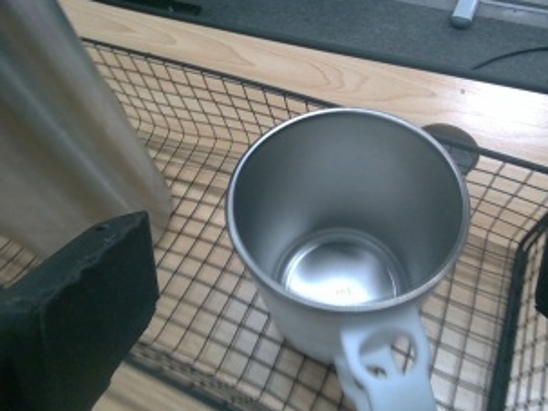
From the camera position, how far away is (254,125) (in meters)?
0.31

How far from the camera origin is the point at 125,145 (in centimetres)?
20.9

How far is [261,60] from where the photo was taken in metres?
0.35

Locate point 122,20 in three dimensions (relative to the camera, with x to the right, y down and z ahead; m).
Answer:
(-0.150, -0.184, 0.404)

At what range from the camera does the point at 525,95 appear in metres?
0.29

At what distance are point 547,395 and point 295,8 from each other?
1512 mm

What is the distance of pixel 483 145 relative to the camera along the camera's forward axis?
269 millimetres

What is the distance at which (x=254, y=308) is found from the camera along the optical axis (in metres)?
0.23

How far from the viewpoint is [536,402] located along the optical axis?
0.551 ft

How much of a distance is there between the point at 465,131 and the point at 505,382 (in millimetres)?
172

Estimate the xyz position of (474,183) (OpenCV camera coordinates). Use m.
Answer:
(0.133, -0.014, 0.247)

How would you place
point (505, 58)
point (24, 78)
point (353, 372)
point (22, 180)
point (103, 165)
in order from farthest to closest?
point (505, 58) > point (103, 165) > point (22, 180) > point (24, 78) > point (353, 372)

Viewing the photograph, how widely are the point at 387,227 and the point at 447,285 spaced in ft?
0.17

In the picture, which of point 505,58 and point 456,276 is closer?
point 456,276

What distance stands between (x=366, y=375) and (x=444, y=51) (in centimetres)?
136.7

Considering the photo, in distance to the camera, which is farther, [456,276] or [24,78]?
[456,276]

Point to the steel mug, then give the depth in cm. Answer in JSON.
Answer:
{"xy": [348, 248], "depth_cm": 22.8}

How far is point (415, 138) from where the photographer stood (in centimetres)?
15.4
